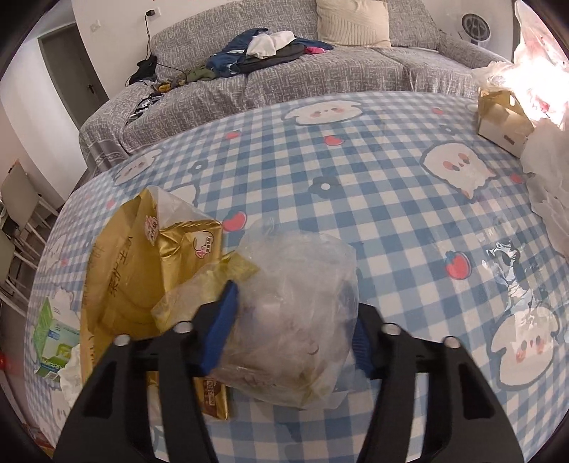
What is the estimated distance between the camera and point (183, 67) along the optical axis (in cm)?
94.7

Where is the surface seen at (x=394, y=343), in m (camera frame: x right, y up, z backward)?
(0.038, -0.040, -0.065)

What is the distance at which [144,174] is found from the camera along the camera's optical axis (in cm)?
28.3

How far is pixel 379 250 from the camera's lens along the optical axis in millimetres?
150

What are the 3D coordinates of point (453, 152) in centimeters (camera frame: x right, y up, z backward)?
(19.7, 9.5, -19.7)

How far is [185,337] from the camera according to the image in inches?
2.63

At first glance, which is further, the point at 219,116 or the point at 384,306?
the point at 219,116

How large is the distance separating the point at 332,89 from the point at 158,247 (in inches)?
32.60

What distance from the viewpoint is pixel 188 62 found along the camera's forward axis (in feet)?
3.051

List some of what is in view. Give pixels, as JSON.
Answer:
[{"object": "clear plastic bag", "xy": [295, 321]}]

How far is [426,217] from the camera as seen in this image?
15.7cm

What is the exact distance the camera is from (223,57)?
2.443 ft

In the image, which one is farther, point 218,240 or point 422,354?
point 218,240

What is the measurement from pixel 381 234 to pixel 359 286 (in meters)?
0.045

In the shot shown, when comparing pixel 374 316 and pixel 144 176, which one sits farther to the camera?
pixel 144 176

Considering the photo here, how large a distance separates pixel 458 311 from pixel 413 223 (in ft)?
0.258

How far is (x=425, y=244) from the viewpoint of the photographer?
145mm

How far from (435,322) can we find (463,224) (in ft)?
0.302
